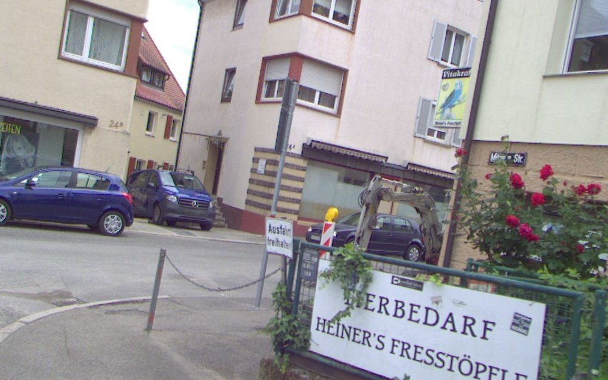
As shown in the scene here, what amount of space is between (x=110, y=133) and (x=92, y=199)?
4.08 m

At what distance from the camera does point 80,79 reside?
16537mm

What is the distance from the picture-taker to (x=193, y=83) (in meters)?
27.6

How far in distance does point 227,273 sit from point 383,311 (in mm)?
8113

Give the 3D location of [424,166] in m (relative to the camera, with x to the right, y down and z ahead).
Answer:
(4.81, -0.90, 23.88)

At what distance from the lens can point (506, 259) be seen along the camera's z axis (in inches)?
216

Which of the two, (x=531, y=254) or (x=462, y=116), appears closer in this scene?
(x=531, y=254)

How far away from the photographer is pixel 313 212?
2152 cm

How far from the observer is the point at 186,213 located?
18.5 metres

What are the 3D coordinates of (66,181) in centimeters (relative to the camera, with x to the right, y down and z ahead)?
(-577, -18, 1425)

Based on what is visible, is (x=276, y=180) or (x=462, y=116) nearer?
(x=462, y=116)

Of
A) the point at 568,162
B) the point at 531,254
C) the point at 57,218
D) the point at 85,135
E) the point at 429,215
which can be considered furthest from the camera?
the point at 85,135

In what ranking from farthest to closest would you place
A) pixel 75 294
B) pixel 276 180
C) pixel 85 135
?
pixel 276 180
pixel 85 135
pixel 75 294

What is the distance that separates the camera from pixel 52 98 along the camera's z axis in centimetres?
1618

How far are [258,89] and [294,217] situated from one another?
4.86 metres

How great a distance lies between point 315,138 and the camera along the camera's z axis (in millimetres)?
20906

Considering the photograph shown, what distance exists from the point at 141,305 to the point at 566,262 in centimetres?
526

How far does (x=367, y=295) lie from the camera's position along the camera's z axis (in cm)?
374

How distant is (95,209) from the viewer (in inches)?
534

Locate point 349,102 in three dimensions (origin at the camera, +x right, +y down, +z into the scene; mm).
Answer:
(1616, -3002, 21560)

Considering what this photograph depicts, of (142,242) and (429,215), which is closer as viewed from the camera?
(429,215)

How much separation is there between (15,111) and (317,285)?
46.2 ft

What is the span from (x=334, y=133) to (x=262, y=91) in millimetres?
3141
